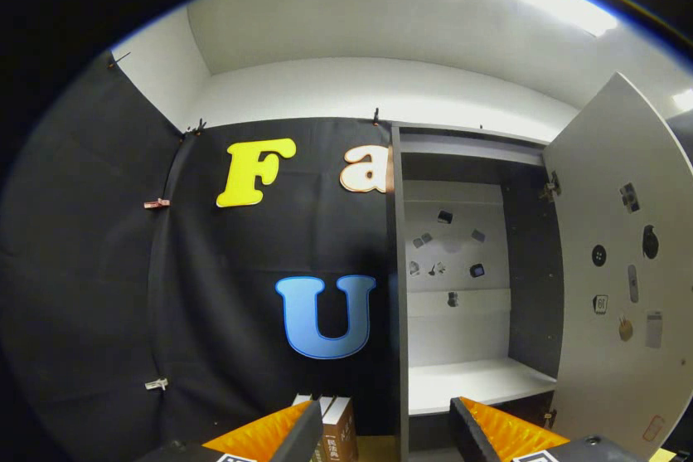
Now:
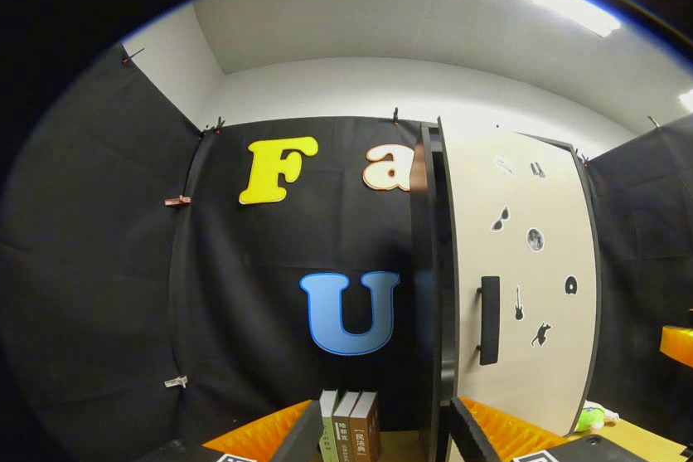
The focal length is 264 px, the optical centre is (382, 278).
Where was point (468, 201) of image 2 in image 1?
moved
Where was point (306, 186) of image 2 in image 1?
[283, 188]
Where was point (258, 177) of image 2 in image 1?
[235, 179]
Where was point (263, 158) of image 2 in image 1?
[241, 160]
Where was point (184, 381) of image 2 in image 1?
[164, 383]
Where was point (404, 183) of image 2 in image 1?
[381, 185]
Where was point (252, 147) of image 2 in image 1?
[231, 149]
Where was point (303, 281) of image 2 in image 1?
[279, 285]
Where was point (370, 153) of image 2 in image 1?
[348, 155]
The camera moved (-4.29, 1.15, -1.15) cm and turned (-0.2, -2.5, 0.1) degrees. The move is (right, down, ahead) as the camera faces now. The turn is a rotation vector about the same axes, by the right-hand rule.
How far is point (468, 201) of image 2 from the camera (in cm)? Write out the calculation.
In image 1: it moved, so can't triangulate
Depth ~ 41.5 cm
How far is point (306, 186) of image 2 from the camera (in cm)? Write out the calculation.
In image 1: (283, 188)
Lens distortion: too large to triangulate
Depth ~ 86.1 cm
